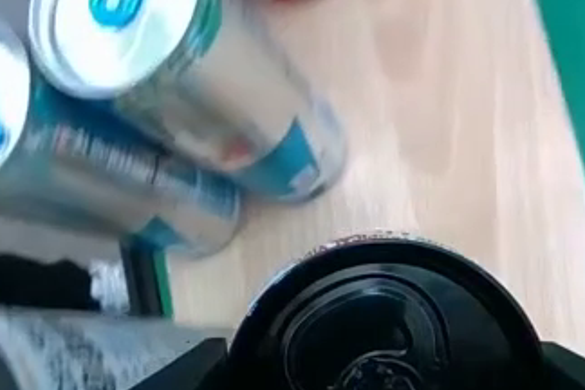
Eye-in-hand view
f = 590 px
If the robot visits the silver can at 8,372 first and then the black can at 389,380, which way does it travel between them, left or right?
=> Right.
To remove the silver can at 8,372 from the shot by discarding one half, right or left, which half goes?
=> Left.
